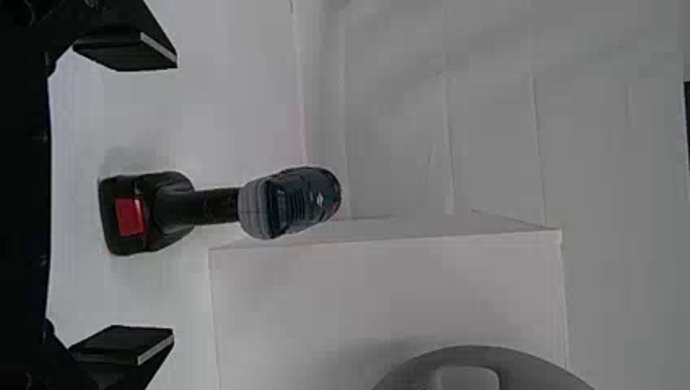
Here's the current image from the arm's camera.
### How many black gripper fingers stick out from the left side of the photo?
Two gripper fingers

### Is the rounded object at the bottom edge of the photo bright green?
No, the rounded object at the bottom edge is grey.

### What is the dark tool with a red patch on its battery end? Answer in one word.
Drill

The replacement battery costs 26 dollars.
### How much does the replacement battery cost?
The replacement battery costs 26 dollars.

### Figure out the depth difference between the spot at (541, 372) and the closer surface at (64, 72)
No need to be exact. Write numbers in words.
fifty-six millimetres

